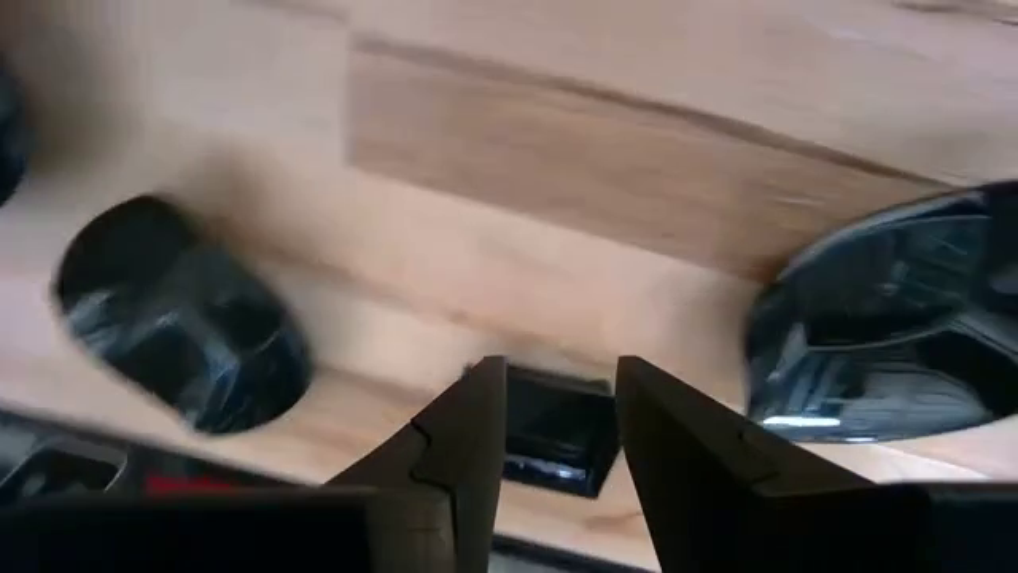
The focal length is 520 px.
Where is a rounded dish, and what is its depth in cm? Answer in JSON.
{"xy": [188, 333], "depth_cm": 17.0}
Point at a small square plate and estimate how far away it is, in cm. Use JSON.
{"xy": [554, 428], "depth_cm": 20.1}
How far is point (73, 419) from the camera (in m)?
0.26
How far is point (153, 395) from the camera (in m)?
0.19
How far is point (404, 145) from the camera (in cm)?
14.9
